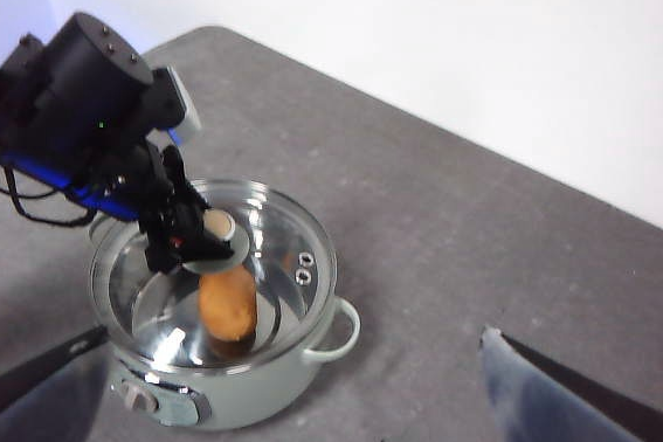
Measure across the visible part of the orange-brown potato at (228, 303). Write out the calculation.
Physical size: about 5.8 cm
Opposite edges: (199, 305), (255, 302)
Size in pixels = sqrt((255 - 199)^2 + (305 - 302)^2) = 56 px
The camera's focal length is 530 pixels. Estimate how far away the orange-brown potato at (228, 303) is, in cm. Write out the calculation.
Distance = focal length * physical size / size in pixels = 530 * 5.8 / 56 = 54.9 cm
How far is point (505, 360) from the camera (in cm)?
11.7
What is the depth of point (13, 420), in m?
0.09
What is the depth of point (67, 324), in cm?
62.1
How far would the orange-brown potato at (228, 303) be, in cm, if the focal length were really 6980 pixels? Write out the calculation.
Distance = focal length * physical size / size in pixels = 6980 * 5.8 / 56 = 722.9 cm
